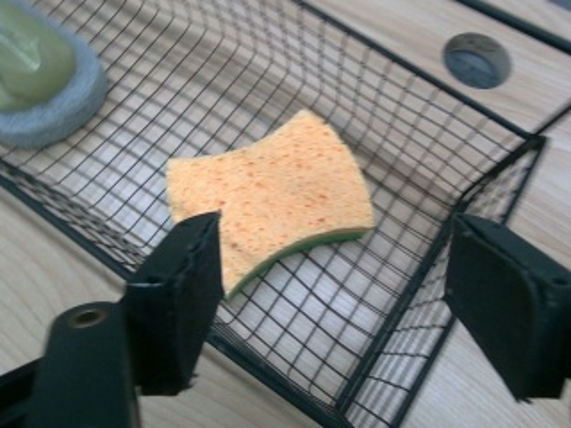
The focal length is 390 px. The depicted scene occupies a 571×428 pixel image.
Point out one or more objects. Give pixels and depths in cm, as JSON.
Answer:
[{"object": "sponge", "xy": [275, 191], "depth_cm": 19.9}]

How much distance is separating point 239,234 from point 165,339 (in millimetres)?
122

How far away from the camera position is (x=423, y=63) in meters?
0.265

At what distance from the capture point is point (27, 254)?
0.725 feet

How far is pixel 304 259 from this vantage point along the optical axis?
216 millimetres

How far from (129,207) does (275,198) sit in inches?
3.60

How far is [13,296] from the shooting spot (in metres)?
0.213

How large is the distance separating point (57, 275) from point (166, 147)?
3.73 inches

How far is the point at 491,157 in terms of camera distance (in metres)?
0.240

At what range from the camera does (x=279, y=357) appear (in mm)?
201

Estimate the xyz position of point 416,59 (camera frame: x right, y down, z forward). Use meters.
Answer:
(0.092, -0.108, 0.266)

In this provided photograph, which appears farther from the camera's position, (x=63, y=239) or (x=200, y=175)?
(x=63, y=239)

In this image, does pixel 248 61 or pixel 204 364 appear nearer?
pixel 204 364

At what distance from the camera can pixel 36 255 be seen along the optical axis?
221mm

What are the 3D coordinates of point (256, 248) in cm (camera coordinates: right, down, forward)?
(-1.4, 1.7, 19.0)

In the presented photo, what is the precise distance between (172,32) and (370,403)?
265mm

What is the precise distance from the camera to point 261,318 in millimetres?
207

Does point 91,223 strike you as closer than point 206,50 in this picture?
Yes
